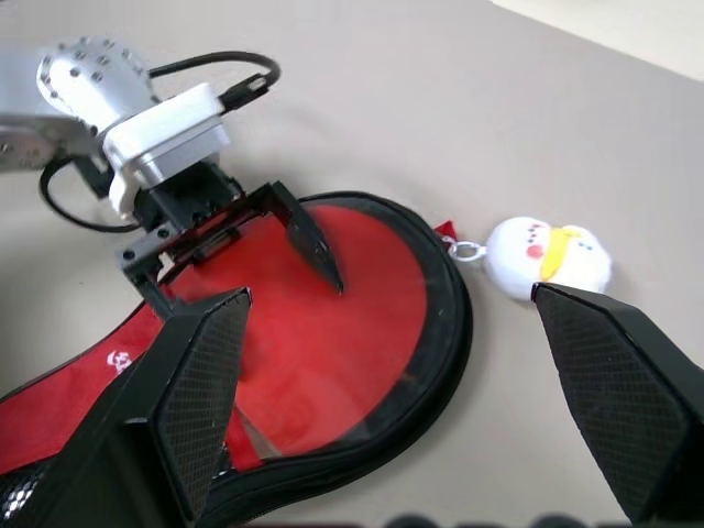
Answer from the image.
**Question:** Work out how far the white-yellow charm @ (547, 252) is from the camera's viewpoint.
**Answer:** 25.1 cm.

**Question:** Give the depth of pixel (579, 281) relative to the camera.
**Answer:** Somewhere near 23.9 cm.

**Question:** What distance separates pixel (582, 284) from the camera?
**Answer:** Approximately 23.8 cm.

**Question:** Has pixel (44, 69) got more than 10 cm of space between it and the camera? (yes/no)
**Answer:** yes

